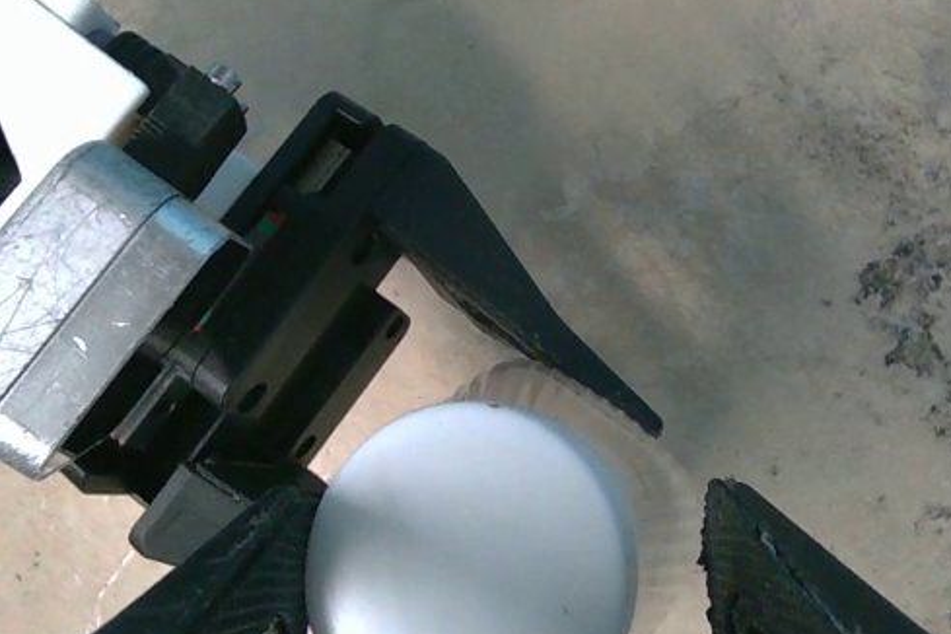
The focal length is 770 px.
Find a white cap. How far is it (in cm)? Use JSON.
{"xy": [467, 592], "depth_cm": 8.8}
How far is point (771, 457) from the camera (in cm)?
27.5
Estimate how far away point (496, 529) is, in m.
0.090
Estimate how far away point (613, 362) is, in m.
0.292
